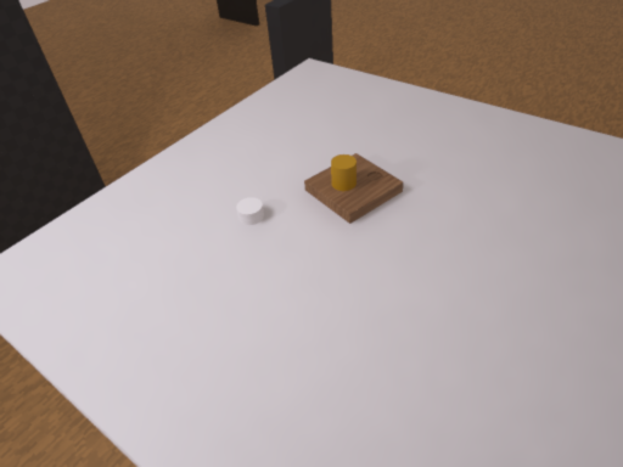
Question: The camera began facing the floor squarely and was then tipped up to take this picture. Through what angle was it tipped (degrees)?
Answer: approximately 46 deg

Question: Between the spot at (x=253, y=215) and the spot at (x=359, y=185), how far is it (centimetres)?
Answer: approximately 19.2 cm

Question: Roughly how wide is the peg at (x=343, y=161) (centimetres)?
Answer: approximately 4.3 cm

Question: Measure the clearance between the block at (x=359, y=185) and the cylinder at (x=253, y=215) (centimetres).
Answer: approximately 9.1 cm

